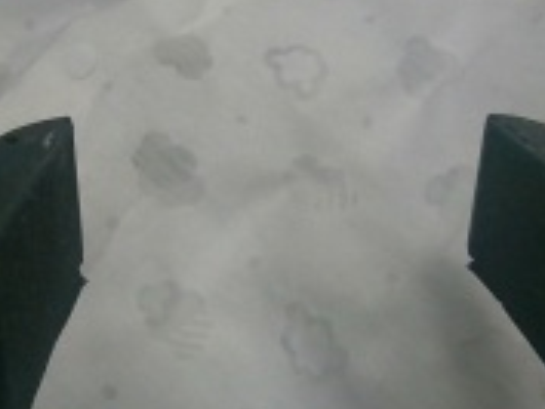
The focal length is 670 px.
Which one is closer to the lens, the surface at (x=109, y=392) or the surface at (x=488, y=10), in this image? the surface at (x=109, y=392)
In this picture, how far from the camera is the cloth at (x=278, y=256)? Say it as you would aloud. fifteen centimetres
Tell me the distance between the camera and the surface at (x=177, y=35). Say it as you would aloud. seventeen centimetres
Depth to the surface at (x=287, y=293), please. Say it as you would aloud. fourteen centimetres
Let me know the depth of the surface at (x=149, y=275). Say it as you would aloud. fifteen centimetres
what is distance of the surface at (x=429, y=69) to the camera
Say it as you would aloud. sixteen centimetres
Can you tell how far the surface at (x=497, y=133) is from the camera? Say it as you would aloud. ten centimetres
